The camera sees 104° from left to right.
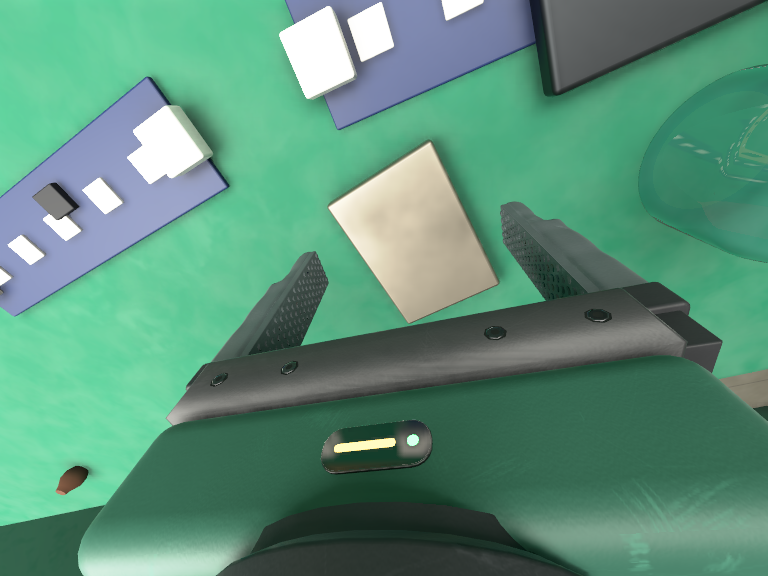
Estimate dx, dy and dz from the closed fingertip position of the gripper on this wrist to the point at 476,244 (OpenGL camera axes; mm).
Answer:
(59, 9, -54)

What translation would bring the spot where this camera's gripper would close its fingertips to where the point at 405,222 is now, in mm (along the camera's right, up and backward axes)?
(2, 25, -48)

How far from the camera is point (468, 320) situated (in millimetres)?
73

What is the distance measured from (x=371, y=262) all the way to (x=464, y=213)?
8.3cm

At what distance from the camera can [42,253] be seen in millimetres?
271

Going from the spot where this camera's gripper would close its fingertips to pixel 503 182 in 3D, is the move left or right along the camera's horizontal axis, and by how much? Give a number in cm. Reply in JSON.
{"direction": "right", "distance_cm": 7.5}

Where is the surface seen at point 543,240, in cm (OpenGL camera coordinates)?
(6.3, 1.9, -11.9)

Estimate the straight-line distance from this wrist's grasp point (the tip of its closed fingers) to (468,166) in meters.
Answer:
0.088

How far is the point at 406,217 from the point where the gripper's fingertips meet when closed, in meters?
0.055

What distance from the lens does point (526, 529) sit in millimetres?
37

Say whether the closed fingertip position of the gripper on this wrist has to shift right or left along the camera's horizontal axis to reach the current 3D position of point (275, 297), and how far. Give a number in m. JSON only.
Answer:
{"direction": "left", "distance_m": 0.065}

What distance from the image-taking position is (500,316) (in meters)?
0.071

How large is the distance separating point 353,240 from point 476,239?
3.82 inches

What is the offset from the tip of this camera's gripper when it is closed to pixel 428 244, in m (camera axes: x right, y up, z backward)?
(0.021, 0.010, -0.056)

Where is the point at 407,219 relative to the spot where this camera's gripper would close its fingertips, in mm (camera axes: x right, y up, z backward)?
(4, 27, -47)

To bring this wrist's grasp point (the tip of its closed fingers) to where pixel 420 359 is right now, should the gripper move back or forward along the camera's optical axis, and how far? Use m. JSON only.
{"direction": "back", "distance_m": 0.117}

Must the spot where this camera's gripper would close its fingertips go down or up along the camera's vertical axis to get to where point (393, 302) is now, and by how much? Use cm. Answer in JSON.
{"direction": "down", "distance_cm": 3.8}

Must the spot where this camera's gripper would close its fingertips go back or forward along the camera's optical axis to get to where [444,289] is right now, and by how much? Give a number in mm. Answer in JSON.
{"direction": "forward", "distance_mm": 76}

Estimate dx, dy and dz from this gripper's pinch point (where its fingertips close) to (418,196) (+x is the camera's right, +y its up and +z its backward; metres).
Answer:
(0.011, 0.042, -0.038)

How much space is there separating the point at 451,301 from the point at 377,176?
123 millimetres
